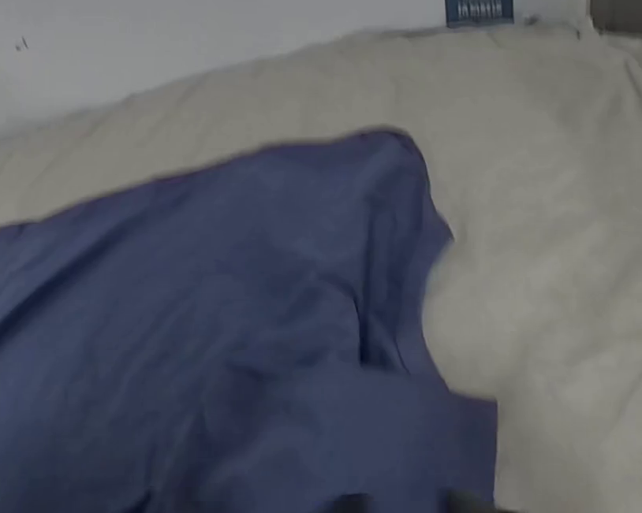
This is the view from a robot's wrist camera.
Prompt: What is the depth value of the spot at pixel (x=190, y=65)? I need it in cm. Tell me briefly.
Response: Seen from the camera, the spot at pixel (x=190, y=65) lies at a depth of 112.7 cm.

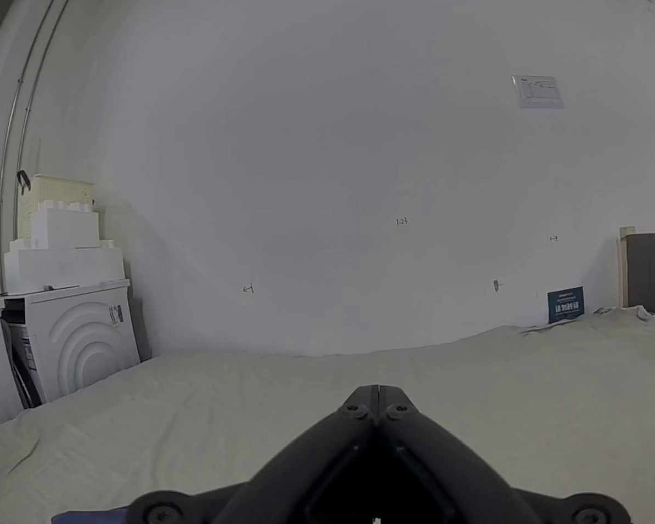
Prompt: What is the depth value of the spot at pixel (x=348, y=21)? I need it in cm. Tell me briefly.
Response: Seen from the camera, the spot at pixel (x=348, y=21) lies at a depth of 111.4 cm.

